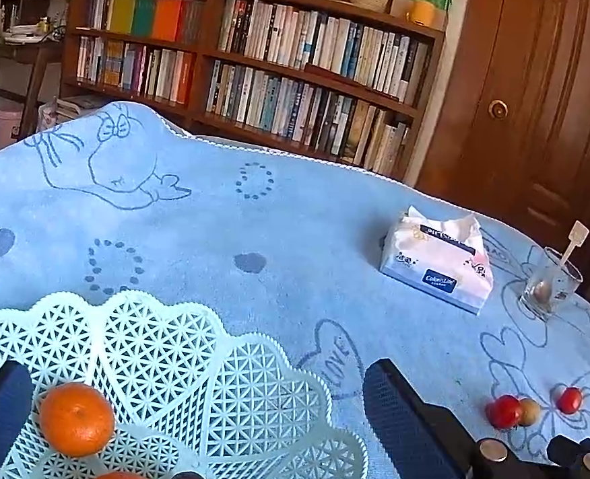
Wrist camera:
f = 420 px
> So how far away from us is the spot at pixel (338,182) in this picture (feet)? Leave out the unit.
1.9
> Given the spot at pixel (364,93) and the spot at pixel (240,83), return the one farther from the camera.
spot at pixel (240,83)
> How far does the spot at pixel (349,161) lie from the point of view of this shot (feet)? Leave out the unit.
4.6
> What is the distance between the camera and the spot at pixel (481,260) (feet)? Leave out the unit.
1.4
